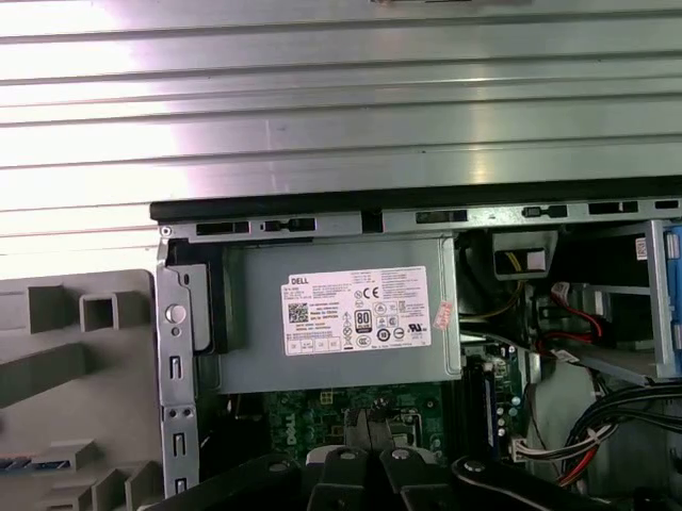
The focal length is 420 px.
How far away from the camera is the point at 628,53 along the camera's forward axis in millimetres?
394

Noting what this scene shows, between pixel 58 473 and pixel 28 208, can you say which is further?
pixel 28 208

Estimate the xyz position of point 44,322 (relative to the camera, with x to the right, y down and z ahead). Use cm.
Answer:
(-24.3, 5.0, 34.4)

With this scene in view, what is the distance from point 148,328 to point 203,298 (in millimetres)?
193

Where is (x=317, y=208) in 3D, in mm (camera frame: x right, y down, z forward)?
(-11, -27, 215)

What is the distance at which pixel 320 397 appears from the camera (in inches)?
14.28

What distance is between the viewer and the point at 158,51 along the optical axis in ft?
1.264

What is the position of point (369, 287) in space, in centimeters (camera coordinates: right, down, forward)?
(1.6, 1.4, 22.5)

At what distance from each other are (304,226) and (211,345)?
7.6cm

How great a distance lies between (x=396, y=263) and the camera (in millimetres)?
225

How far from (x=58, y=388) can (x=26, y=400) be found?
0.097 feet

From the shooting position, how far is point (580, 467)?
31.6 cm

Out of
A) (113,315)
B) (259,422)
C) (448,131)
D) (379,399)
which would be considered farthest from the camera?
(448,131)

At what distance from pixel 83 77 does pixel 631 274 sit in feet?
1.528

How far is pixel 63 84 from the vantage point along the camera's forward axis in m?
0.383

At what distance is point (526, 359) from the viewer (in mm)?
376

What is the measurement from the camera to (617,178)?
220mm

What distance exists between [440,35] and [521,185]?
243 millimetres

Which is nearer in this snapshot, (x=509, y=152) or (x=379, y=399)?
(x=379, y=399)

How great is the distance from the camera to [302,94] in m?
0.387

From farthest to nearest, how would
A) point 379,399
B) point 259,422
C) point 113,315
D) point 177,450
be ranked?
1. point 379,399
2. point 113,315
3. point 259,422
4. point 177,450

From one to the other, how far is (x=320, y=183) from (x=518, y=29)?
237 mm

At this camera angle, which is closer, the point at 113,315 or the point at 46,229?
the point at 113,315
